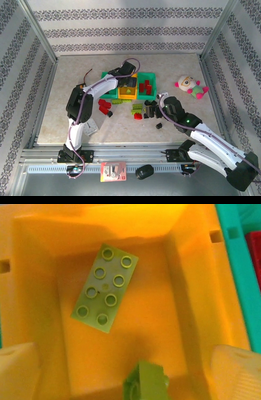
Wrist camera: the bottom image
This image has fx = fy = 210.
To reach the orange-yellow bin at (31, 307), the hand has to go left.
Measured against the claw, the flat lime brick at (106, 287) lies left.
To be level with the flat lime brick at (106, 287), the gripper must still advance 73 millimetres.
The vertical component of the orange-yellow bin at (31, 307)'s offset from the gripper axis, in the wrist image, is 6 millimetres up.
